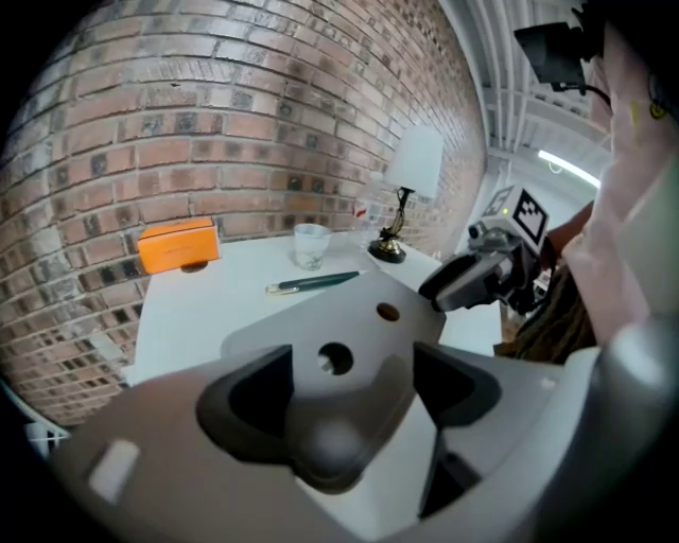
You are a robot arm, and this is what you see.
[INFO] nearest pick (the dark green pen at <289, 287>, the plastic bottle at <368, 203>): The dark green pen
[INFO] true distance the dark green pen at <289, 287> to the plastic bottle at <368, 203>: 0.271 m
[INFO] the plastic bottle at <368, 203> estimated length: 0.209 m
